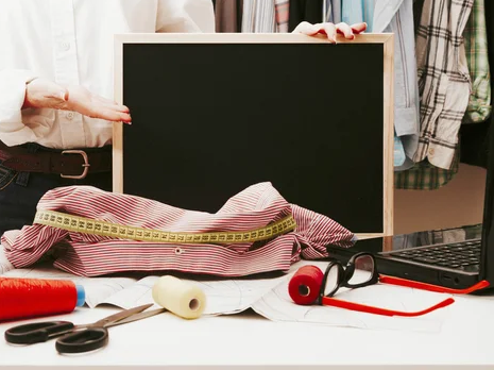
Operator: I'd like the real length of the scissors, please. I need it in m. Roughly is fine. Just the number.
Robot: 0.2
Operator: Tell me: the yellow measuring tape or the scissors, which is nearer the camera?
Robot: scissors
